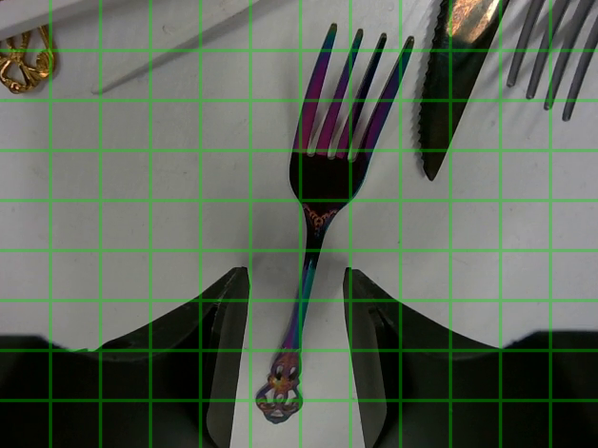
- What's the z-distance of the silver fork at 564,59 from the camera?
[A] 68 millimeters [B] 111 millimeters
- [B]
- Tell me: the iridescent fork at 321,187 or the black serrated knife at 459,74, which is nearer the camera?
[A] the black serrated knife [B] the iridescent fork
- [A]
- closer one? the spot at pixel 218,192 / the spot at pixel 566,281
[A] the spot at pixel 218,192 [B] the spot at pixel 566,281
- [A]
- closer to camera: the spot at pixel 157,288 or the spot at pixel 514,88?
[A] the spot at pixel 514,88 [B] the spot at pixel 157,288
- [A]
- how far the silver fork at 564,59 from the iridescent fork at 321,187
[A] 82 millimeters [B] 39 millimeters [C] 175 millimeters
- [A]
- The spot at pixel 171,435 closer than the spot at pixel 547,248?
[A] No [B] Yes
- [B]
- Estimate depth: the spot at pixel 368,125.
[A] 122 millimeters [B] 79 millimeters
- [A]
